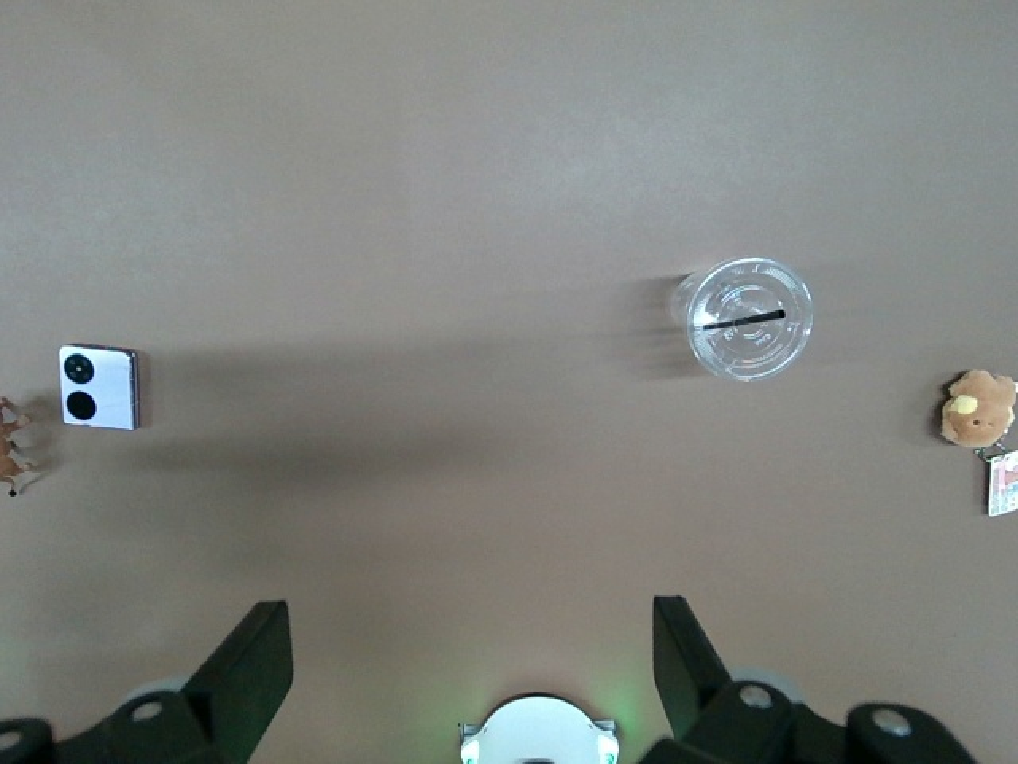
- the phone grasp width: 82 mm
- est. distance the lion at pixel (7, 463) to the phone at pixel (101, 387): 135 mm
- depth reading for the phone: 638 mm
